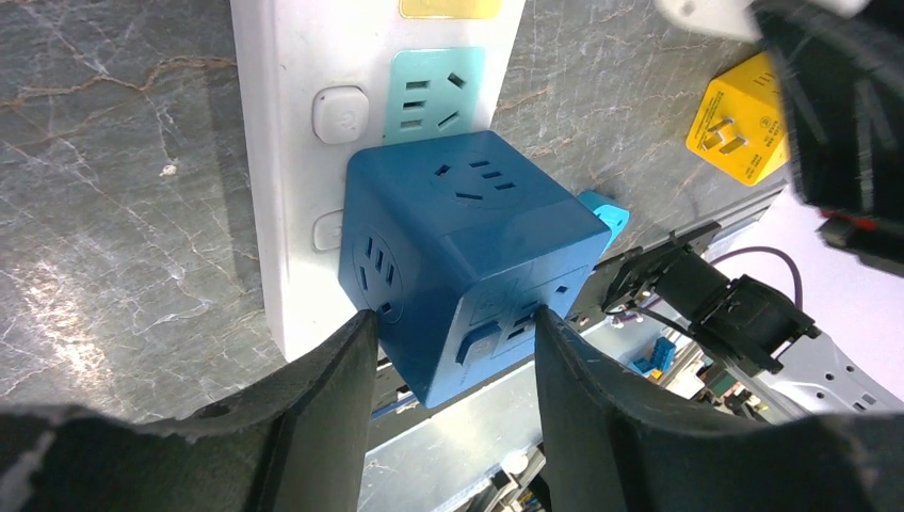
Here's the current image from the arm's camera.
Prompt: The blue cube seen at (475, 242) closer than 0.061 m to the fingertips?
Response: yes

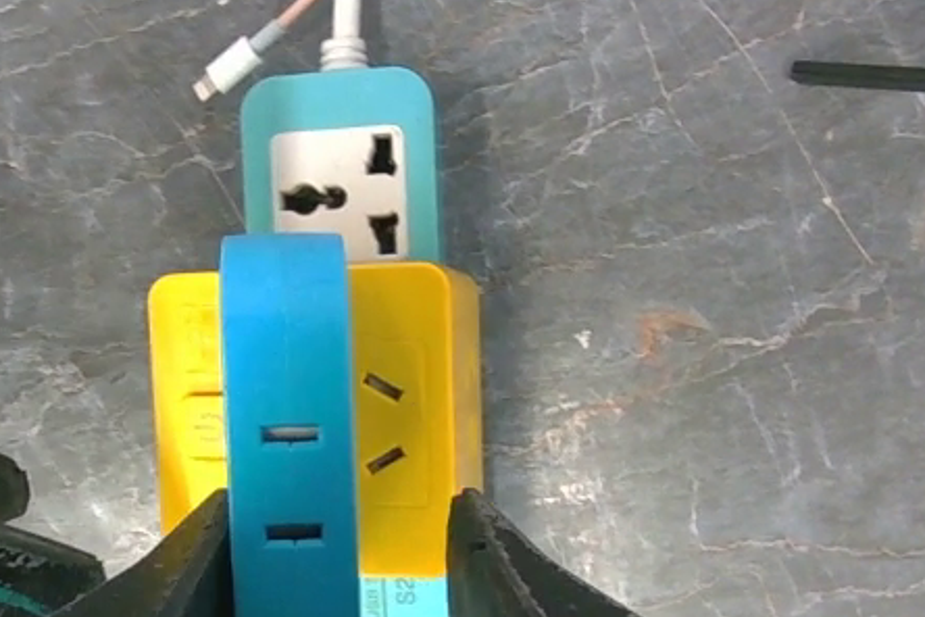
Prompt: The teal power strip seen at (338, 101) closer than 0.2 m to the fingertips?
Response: yes

